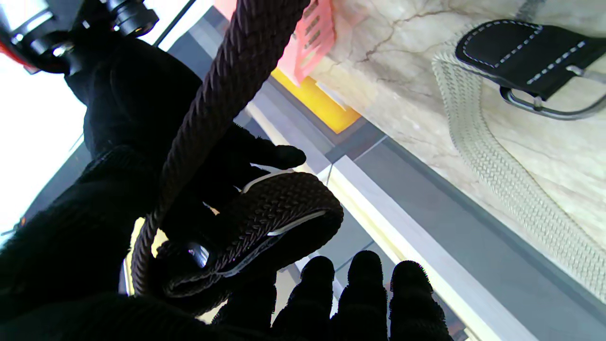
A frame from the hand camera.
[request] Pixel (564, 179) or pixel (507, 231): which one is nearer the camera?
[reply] Pixel (564, 179).
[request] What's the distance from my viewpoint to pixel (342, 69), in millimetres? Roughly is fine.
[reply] Around 422 mm.
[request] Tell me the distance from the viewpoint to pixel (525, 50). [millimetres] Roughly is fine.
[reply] Around 125 mm.
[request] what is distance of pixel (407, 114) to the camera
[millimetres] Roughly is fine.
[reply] Around 357 mm.
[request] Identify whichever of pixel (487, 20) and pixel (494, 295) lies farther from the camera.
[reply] Pixel (494, 295).
